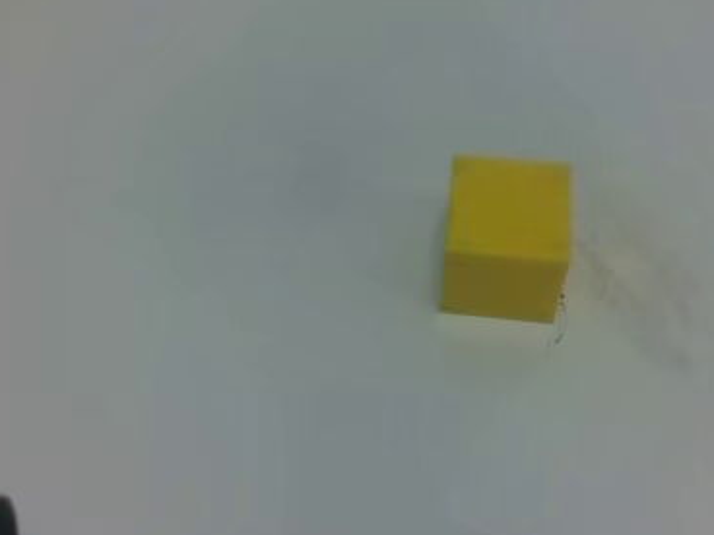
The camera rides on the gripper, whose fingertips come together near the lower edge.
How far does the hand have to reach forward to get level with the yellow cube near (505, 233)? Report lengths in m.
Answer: about 0.24 m
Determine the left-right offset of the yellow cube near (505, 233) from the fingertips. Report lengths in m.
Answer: right 0.03 m
